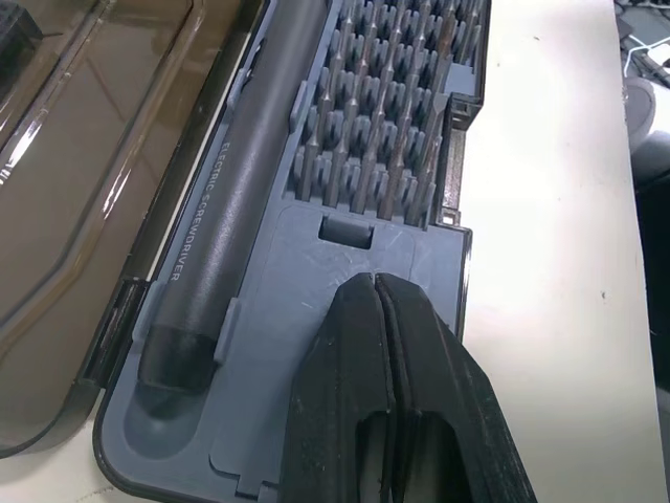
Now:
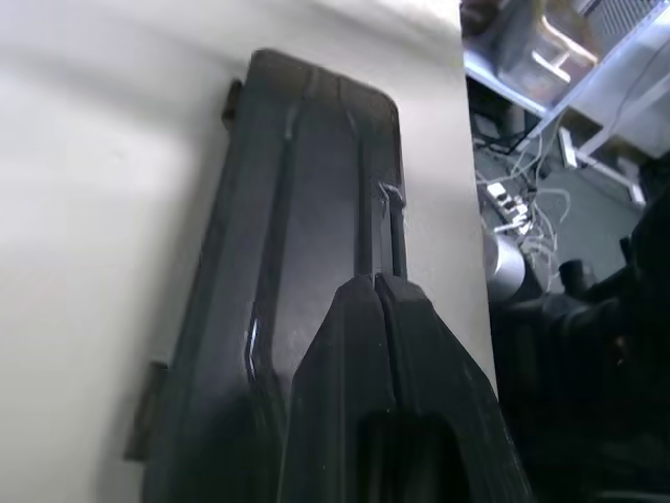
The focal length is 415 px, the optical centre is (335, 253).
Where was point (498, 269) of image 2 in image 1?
[655, 129]
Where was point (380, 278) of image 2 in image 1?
on the gripper
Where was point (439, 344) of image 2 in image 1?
on the gripper
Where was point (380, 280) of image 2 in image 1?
on the gripper
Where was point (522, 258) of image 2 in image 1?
out of view
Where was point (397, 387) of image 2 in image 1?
on the gripper
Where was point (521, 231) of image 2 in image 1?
out of view
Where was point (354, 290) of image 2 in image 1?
on the gripper
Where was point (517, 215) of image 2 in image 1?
out of view
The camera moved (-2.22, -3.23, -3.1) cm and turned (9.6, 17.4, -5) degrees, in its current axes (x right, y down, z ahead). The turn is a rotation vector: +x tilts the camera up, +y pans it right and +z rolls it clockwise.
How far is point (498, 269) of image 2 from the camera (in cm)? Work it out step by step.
Same point in image 1: (655, 129)
Lens distortion: too large to triangulate
Estimated depth: about 38.7 cm
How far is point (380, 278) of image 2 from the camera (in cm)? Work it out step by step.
Same point in image 1: it moves with the camera, so can't triangulate
Estimated depth: about 8.4 cm
